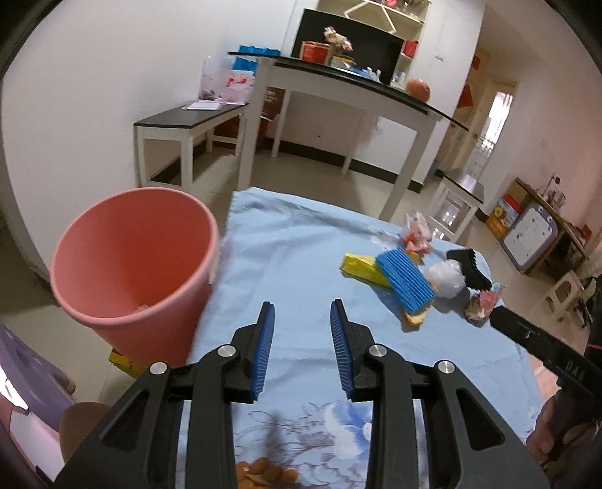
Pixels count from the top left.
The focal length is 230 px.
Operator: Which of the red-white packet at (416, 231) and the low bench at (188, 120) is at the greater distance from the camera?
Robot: low bench
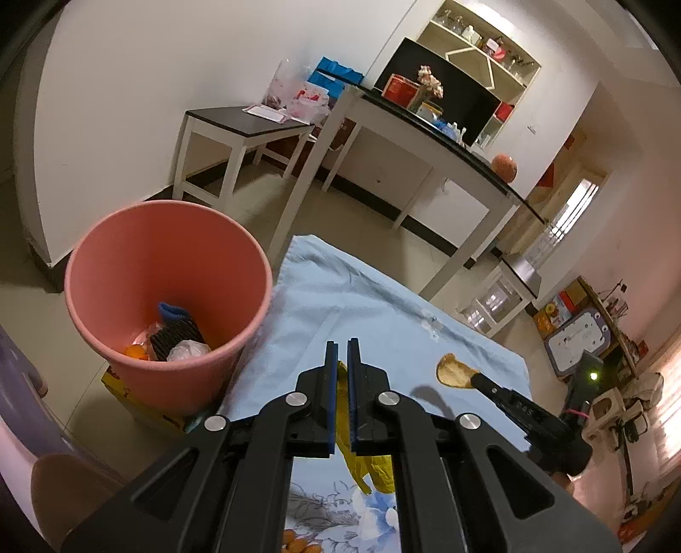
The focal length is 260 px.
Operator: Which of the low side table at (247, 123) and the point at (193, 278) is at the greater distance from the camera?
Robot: low side table at (247, 123)
